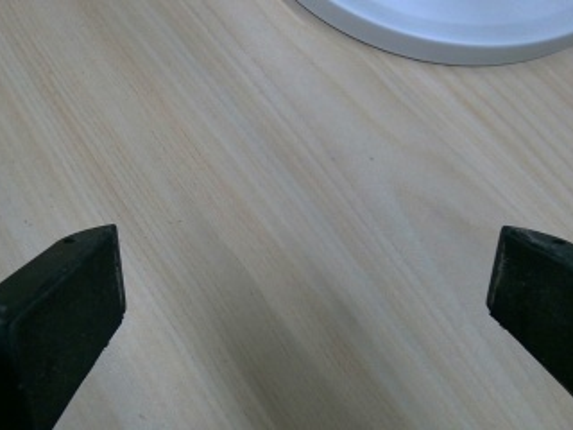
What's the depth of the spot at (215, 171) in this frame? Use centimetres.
Approx. 15.6 centimetres
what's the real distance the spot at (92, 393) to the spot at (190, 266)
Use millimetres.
Approx. 55 millimetres
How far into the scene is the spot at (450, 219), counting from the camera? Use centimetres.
Approx. 15.7 centimetres
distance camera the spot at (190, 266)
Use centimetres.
Approx. 14.6 centimetres
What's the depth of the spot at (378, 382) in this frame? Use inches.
Approx. 5.5 inches
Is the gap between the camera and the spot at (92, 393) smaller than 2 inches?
No
